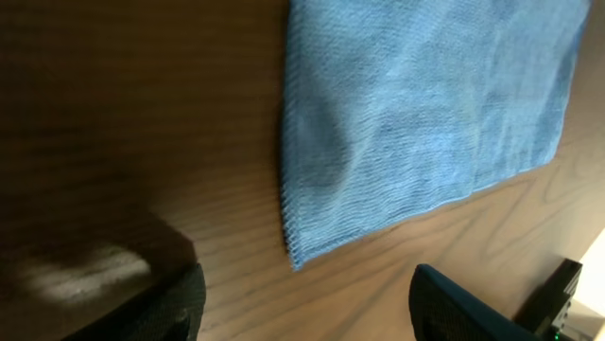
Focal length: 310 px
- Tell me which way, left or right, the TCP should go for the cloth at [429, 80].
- Right
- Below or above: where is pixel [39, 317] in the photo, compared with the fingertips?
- Below
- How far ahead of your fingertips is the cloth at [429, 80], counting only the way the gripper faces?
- 0.084 m
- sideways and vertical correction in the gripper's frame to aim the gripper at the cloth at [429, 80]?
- Right by 0.062 m; up by 0.046 m
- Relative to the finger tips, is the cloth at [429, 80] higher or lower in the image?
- Higher
